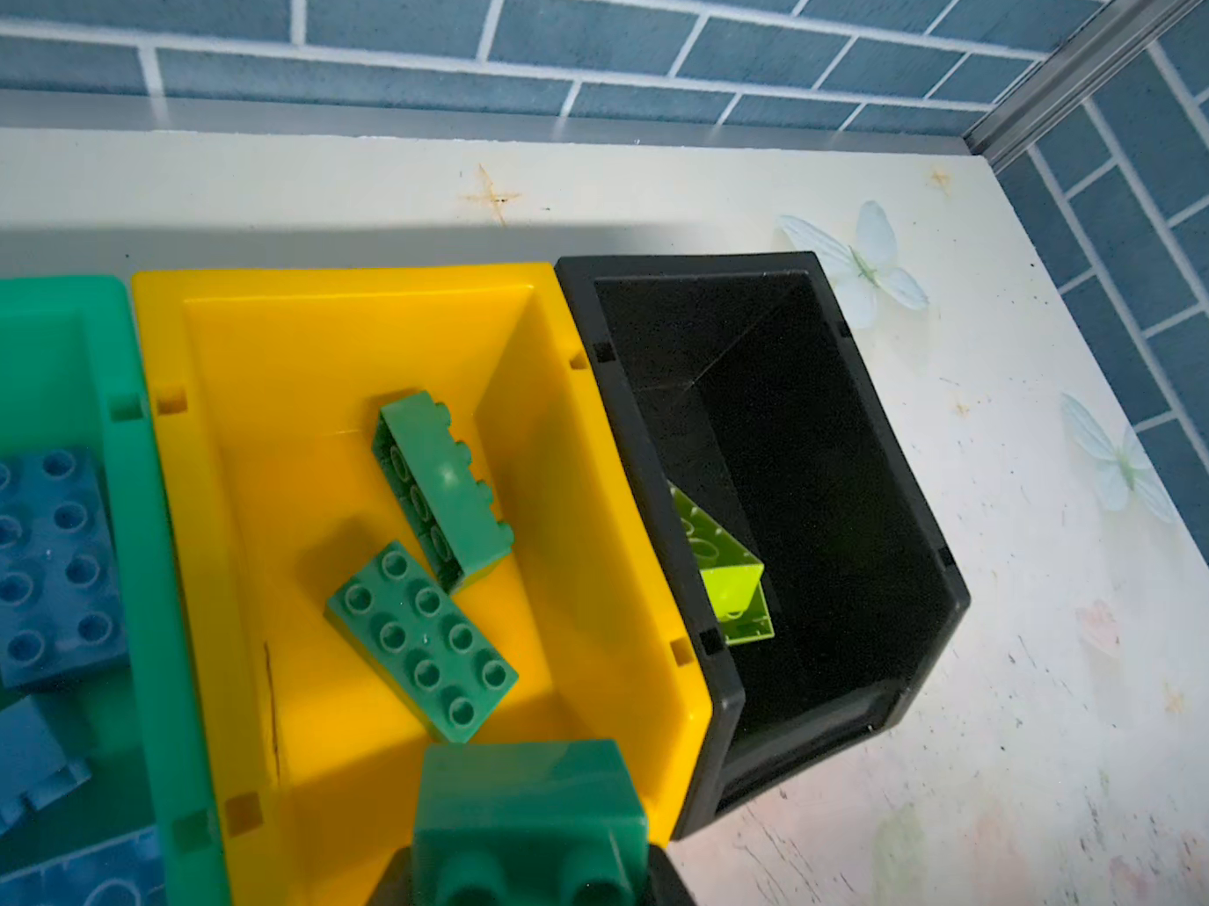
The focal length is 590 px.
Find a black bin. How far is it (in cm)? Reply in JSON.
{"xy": [743, 407], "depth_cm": 27.7}
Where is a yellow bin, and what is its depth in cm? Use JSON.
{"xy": [280, 356], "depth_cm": 17.5}
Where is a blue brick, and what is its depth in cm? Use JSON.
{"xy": [40, 513], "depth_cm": 17.3}
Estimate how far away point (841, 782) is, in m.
0.268
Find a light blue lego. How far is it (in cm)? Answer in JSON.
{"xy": [33, 733], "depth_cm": 14.8}
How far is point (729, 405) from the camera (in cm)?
28.4
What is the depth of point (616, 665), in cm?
18.7
